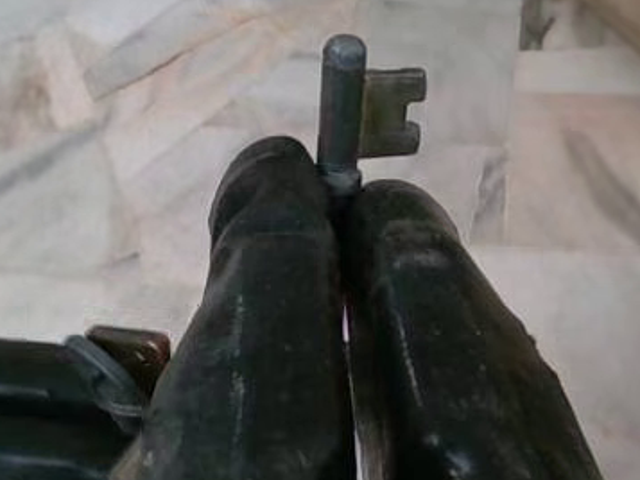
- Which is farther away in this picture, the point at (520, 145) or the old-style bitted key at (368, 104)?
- the point at (520, 145)
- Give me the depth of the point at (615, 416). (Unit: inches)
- 36in
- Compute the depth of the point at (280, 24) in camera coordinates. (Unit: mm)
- 1428mm
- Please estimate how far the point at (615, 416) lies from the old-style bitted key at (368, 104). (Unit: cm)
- 92cm
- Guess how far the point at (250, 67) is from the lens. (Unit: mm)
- 1369mm
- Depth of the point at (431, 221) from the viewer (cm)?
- 8cm
